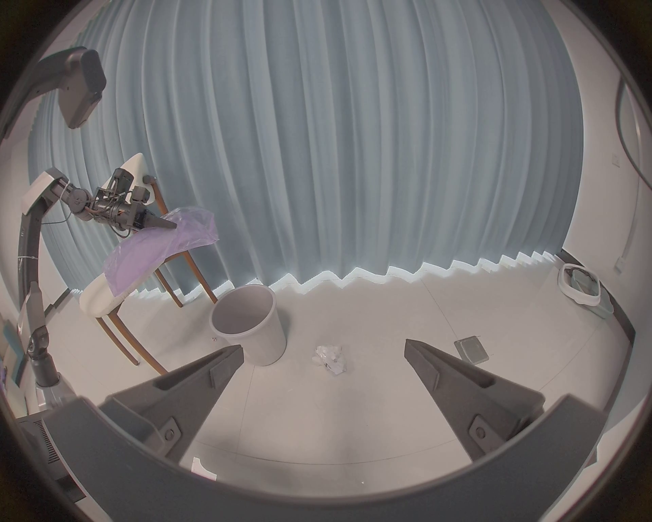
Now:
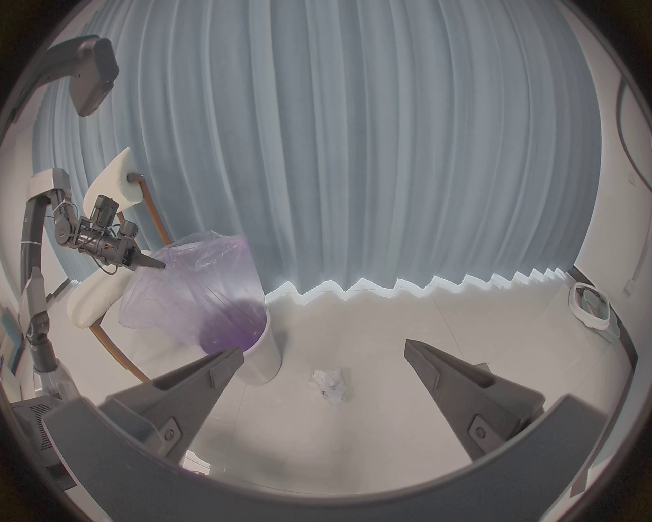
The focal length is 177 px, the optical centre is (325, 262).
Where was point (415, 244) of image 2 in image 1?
[403, 233]
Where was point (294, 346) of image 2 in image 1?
[297, 330]
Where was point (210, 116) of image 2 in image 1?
[215, 125]
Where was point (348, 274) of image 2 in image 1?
[343, 263]
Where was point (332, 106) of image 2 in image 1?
[322, 114]
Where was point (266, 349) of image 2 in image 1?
[273, 327]
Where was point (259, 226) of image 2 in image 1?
[261, 223]
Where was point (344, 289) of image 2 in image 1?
[341, 277]
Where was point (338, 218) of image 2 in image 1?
[331, 212]
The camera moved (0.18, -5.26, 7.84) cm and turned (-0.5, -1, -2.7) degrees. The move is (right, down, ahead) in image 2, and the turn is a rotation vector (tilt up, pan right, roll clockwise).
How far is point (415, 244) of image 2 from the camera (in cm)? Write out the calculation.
In image 1: (403, 233)
Lens distortion: small
With the camera's turn undone = (403, 233) rotated by (0.5, 1, 2.7) degrees = (408, 235)
Disparity in y = 235 - 244 = -9 px, too small to triangulate
Depth ≈ 73.3 cm
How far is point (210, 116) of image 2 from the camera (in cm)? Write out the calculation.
In image 1: (215, 125)
Lens distortion: too large to triangulate
Depth ≈ 40.5 cm
